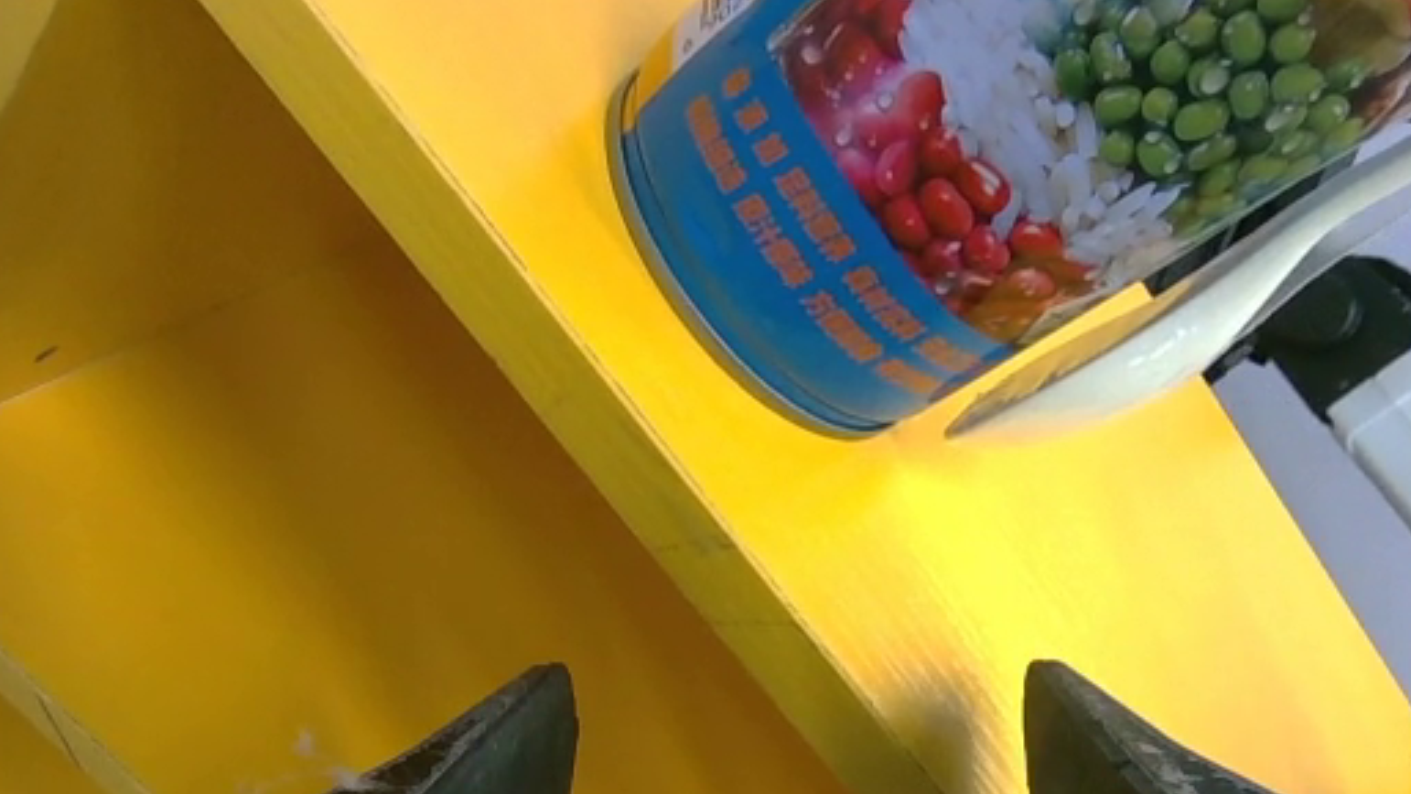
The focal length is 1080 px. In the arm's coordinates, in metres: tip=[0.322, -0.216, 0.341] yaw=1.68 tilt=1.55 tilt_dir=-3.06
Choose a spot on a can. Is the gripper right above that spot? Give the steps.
Can: at (953, 108)
Spot straight below the gripper: (792, 677)
Error right in the picture ≈ -0.035 m (measured parallel to the ground, though from here the point appears right of the landing spot)
Error up in the picture ≈ 0.033 m
Picture right, in the arm's axes = (cos(yaw), sin(yaw)) = (cos(1.68), sin(1.68)) = (-0.109, 0.994)
Picture up, in the arm's axes = (-sin(yaw), cos(yaw)) = (-0.994, -0.109)
Move = error right · picture right + error up · picture up = -0.035 · (-0.109, 0.994) + 0.033 · (-0.994, -0.109) = (-0.029, -0.038) m
Goal = tip + move = (0.322, -0.216) + (-0.029, -0.038) = (0.293, -0.254) m
Distance to move = √((-0.029)² + (-0.038)²) = 0.048 m
Lined up (within 0.02 m)? 0.048 ≥ 0.02, so no
